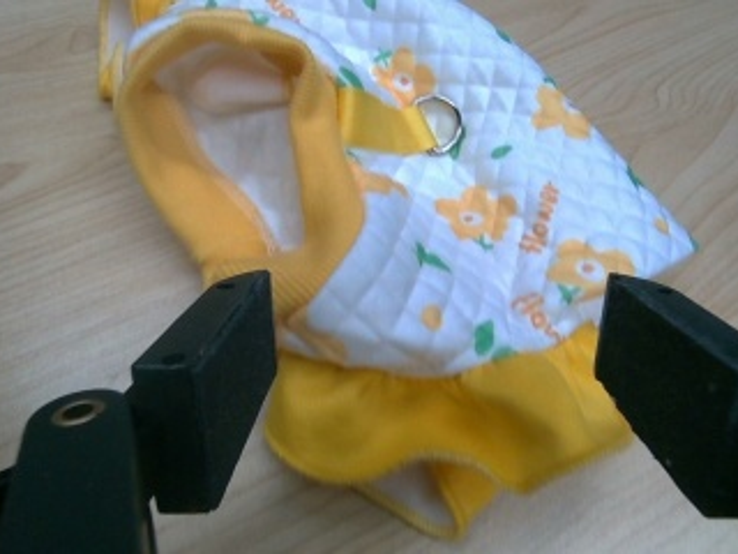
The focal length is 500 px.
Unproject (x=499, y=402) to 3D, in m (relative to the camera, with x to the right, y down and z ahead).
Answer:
(0.033, 0.032, 0.126)

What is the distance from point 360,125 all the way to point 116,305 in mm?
100

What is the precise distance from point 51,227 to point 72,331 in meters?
0.04

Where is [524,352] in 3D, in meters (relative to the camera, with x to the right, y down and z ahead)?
(0.042, 0.020, 0.134)

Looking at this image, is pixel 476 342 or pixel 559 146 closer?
pixel 476 342

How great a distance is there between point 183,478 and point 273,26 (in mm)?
138

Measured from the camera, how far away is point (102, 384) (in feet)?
0.49

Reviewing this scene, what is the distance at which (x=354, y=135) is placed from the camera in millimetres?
171

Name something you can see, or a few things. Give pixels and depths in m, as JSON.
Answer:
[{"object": "quilted floral pet vest", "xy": [443, 218], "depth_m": 0.178}]

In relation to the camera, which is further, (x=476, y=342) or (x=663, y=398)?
(x=476, y=342)

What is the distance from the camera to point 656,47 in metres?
0.28

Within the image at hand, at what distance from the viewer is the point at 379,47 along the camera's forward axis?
0.21 meters

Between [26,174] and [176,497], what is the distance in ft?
0.53

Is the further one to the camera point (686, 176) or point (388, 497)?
point (686, 176)

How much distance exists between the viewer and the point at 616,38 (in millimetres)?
276

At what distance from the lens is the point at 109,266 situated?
0.17 m

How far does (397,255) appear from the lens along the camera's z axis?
138mm

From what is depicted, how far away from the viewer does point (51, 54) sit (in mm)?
211
